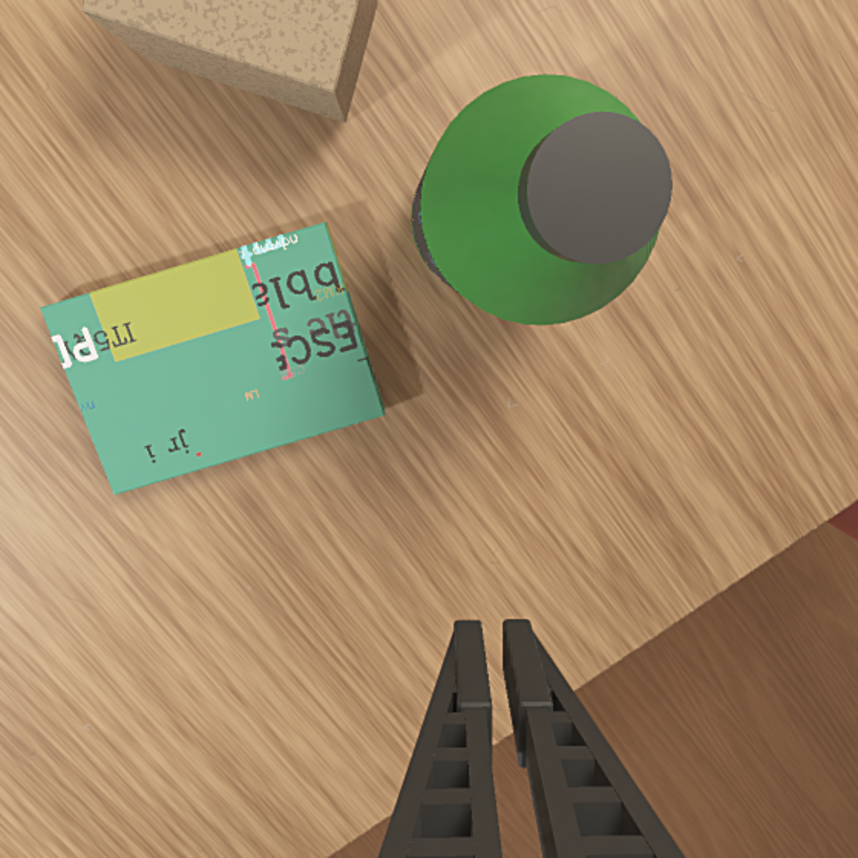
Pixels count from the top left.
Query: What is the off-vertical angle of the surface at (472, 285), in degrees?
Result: Approx. 27 degrees
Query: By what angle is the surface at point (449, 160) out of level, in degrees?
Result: Approx. 64 degrees
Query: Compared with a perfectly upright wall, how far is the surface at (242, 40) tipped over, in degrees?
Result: Approx. 90 degrees
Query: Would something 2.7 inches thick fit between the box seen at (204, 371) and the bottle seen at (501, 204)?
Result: No
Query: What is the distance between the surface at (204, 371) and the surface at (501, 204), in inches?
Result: Approx. 8.2 inches
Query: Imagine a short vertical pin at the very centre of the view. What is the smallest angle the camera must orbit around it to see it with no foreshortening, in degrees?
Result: Approx. 77 degrees
